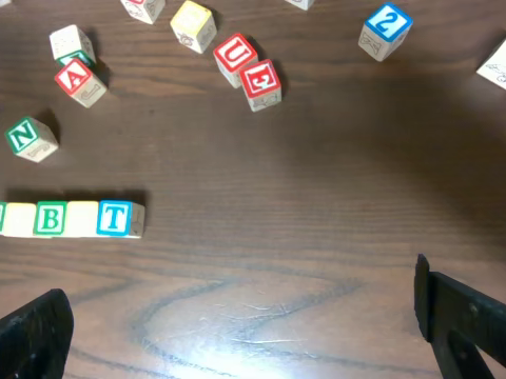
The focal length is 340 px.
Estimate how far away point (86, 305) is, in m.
0.312
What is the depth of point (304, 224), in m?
0.298
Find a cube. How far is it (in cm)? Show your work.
Pixel: (236, 56)
Opposite edges: (222, 72), (252, 48)
Apparent span = √((252 − 222)² + (72 − 48)²) = 38 px
Real span ≈ 3.3 cm
Depth = focal length × real span / apparent span = 340 × 3.3 / 38 = 29.5 cm
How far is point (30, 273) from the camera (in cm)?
32.6
